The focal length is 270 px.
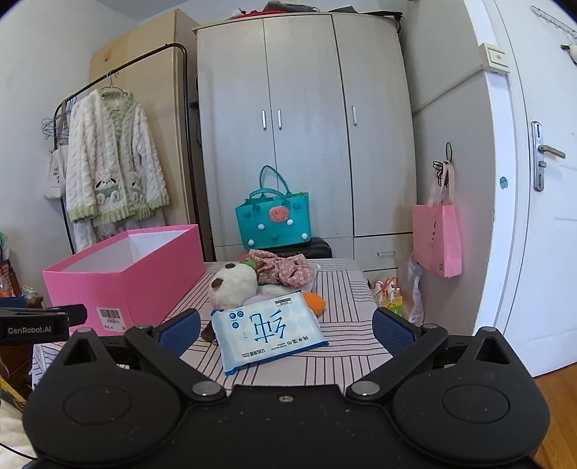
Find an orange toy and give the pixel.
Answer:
(314, 303)

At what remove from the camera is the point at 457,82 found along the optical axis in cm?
66.4

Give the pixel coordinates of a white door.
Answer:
(541, 202)

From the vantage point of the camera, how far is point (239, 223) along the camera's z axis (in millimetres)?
1120

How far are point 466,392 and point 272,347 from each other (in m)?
0.273

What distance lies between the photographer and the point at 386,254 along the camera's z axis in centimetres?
134.0

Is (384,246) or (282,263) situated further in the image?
(384,246)

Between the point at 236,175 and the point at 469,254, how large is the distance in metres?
1.054

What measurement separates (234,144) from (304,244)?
58.2cm

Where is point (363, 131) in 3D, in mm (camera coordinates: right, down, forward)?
(372, -570, 1161)

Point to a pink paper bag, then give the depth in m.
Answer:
(436, 240), 0.908 m

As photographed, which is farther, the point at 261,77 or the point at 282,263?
the point at 261,77

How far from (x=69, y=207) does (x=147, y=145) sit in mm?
532

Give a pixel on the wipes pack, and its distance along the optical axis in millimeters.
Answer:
(267, 330), 313 millimeters

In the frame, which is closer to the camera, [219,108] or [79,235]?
[79,235]

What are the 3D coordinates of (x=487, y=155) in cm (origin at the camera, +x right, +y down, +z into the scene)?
(60.9, -28.8, 60.7)

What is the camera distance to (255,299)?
383 mm

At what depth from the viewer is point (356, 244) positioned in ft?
4.361

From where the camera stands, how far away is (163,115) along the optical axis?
1.252 meters

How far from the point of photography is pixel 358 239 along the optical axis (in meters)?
1.320

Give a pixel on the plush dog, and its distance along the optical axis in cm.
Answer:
(234,285), 39.0 cm

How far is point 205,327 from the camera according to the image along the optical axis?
14.20 inches
